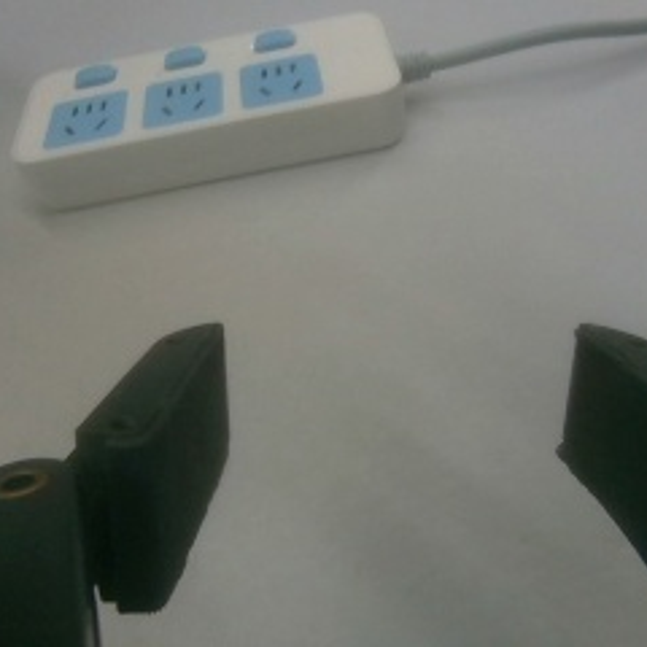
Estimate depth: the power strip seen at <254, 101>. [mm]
243 mm or so.

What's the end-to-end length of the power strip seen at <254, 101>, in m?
around 0.164 m

